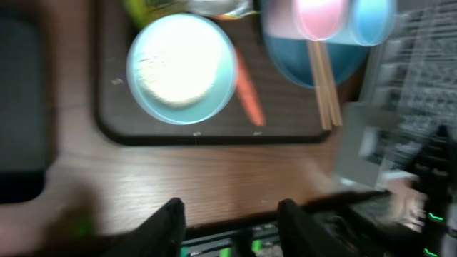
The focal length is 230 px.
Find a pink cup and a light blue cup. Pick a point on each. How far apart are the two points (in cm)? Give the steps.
Pink cup: at (300, 18), depth ~ 27.7 cm
Light blue cup: at (189, 115), depth ~ 29.3 cm
Offset in the image plane ~ 17.8 cm
Depth offset = 29.3 - 27.7 = 1.6 cm
Total distance = sqrt(offset in the image plane**2 + depth offset**2) = sqrt(17.8**2 + 1.6**2) = 17.9 cm
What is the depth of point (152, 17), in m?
0.255
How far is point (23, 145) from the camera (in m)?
0.246
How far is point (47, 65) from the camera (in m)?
0.242
